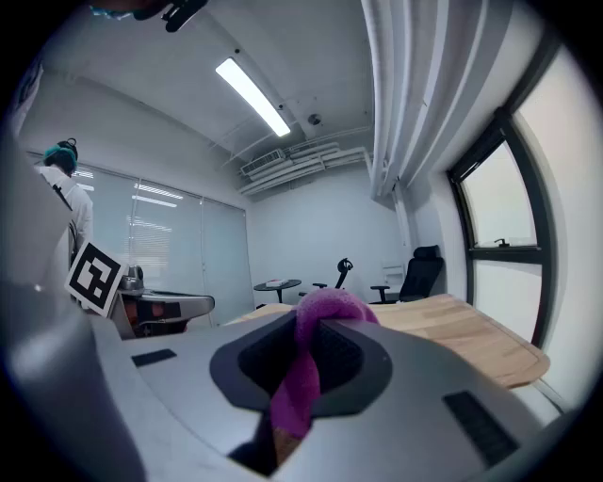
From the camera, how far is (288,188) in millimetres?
2963

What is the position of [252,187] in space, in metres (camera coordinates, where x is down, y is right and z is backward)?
(-1.154, -1.128, -2.833)

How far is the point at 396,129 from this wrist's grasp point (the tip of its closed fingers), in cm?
155.2

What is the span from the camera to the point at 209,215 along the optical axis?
2264 millimetres

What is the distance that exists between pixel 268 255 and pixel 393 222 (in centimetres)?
248.7

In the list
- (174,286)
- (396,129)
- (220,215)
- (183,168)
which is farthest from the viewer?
(220,215)

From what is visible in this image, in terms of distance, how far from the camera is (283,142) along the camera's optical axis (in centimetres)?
241.0

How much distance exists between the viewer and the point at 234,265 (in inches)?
103.38

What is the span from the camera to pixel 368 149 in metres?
2.134

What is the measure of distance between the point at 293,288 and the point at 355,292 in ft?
3.873

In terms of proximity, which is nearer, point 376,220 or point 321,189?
point 376,220

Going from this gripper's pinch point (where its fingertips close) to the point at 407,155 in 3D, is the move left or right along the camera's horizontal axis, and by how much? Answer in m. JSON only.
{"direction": "right", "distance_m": 1.123}

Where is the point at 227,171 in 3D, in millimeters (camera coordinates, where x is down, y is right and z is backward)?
(-1484, -1637, -2623)

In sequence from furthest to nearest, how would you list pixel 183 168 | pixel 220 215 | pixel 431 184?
pixel 220 215 > pixel 183 168 > pixel 431 184

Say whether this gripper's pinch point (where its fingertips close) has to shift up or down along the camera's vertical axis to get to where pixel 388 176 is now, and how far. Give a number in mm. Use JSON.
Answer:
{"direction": "up", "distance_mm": 889}

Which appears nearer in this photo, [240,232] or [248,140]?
[248,140]

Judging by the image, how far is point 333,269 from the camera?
2.488 metres

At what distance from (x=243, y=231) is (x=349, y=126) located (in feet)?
9.645

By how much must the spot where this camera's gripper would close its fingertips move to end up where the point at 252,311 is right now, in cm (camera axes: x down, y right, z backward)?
(146.7, -114.7, -272.3)

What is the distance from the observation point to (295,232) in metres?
2.796

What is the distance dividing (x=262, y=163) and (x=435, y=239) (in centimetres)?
281.3

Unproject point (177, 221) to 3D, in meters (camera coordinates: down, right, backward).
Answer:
(-0.306, -1.936, -1.732)

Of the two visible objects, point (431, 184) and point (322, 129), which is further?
point (322, 129)

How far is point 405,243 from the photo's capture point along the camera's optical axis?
1.760 metres

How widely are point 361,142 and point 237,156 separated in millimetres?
2591

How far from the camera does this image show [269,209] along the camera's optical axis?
307.6 cm

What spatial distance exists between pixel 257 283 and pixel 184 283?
59.95 inches
